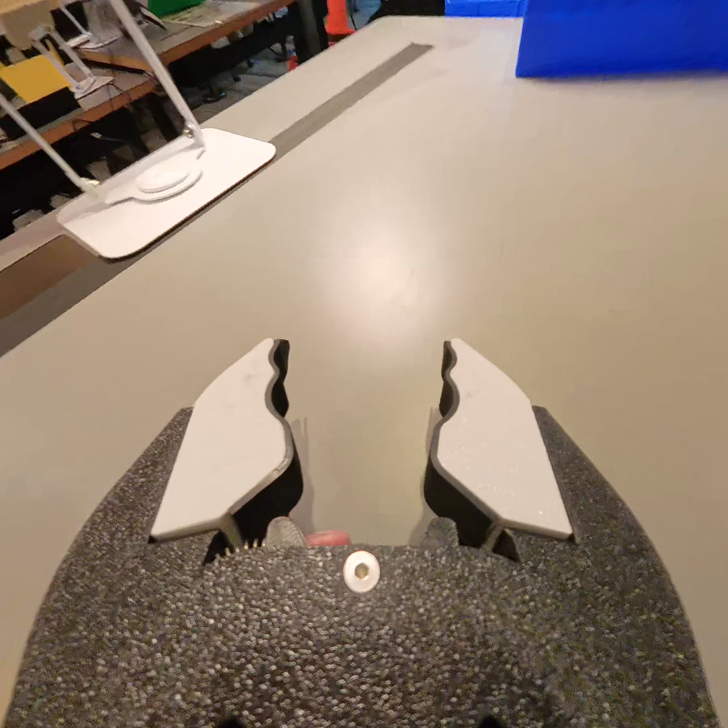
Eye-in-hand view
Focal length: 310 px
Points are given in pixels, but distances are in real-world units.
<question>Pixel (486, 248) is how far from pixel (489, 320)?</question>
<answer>71 mm</answer>
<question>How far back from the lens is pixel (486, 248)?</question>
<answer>239 mm</answer>
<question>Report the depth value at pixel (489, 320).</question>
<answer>205 mm</answer>
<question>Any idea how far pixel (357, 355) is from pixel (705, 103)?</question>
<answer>430 mm</answer>
